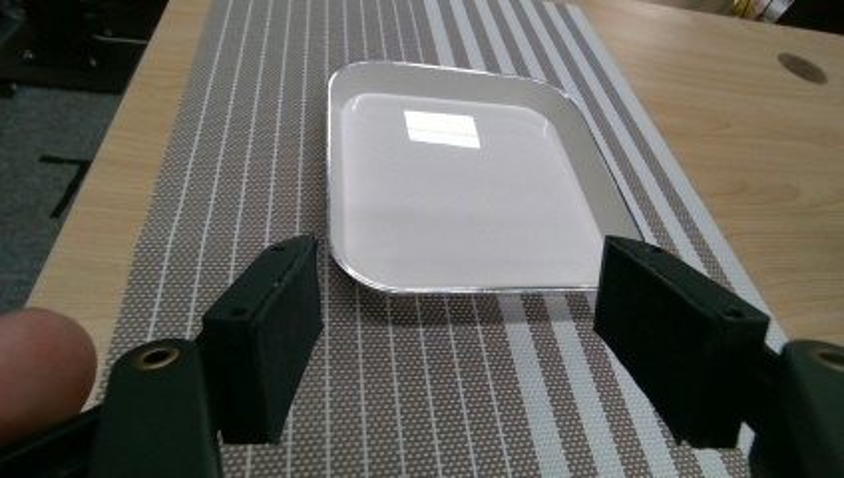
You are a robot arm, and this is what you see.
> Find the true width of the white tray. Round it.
0.15 m
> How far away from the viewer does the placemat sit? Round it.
0.17 m
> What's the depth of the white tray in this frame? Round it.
0.23 m
